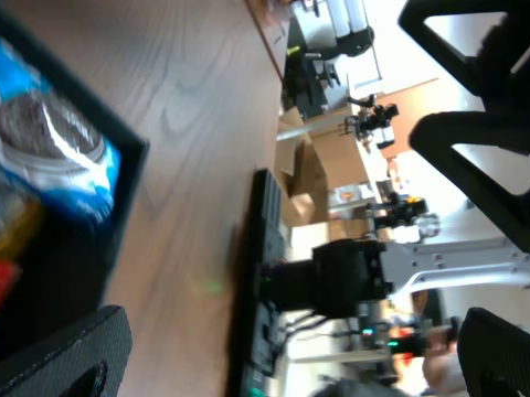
Gripper needs to face the Oreo packet at (12, 125). What's the shift across and up/down?

Just 107 mm to the left and 37 mm up.

How far in front of the tool tip does the Oreo packet at (12, 125) sit along the gripper's axis, ignoring sideways offset?

Looks like 65 mm.

